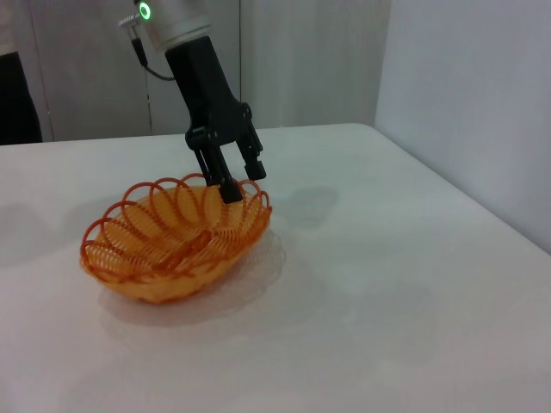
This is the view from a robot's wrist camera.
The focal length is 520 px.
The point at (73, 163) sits 0.682 meters from the camera.
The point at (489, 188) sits 0.643 meters from the camera.
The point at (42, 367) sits 0.377 meters from the camera.
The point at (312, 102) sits 1.442 meters from the camera.
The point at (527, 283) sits 0.512 meters from the camera.
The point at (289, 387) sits 0.375 meters from the camera.
